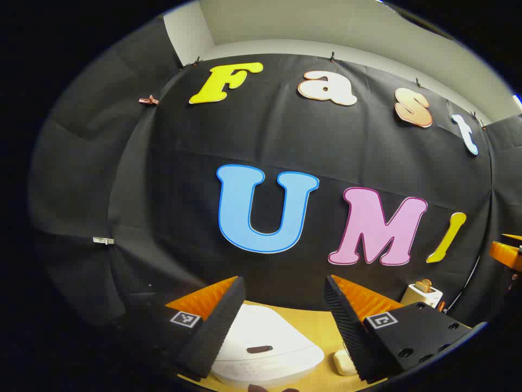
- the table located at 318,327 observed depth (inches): 18
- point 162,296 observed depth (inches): 24
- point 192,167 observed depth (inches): 24
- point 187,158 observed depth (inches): 24
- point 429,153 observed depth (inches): 17
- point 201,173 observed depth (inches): 23
